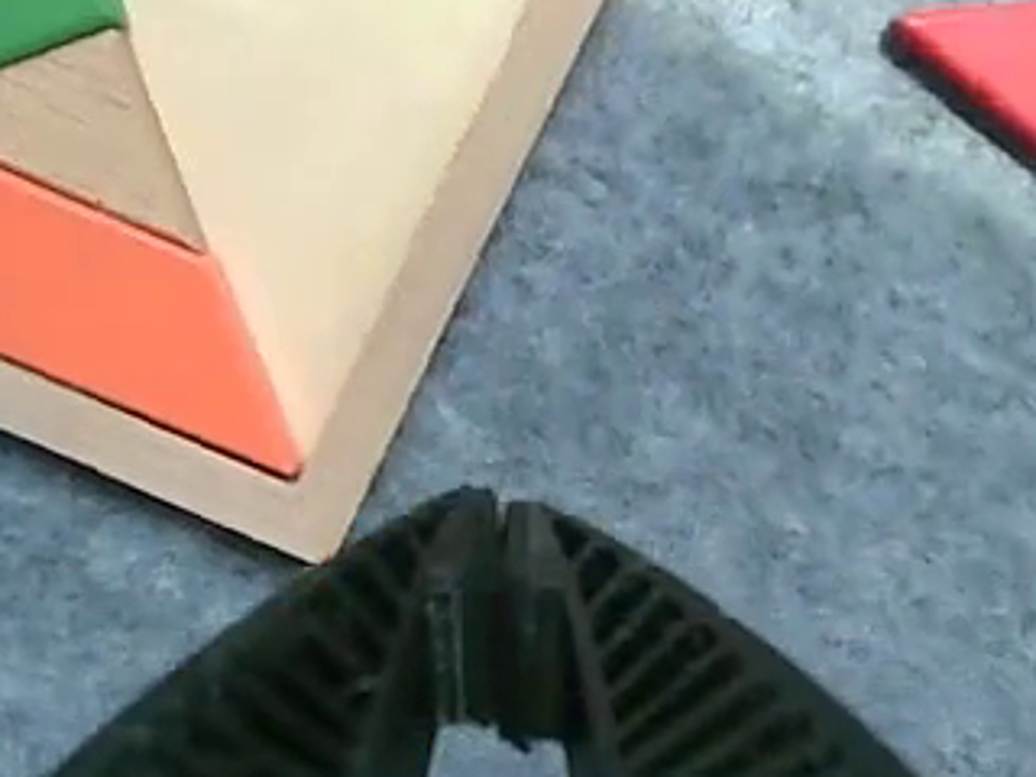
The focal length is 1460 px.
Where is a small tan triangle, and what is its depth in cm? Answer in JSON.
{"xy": [63, 118], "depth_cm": 21.2}
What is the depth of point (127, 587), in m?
0.224
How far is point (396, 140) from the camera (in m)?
0.220
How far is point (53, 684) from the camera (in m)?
0.224
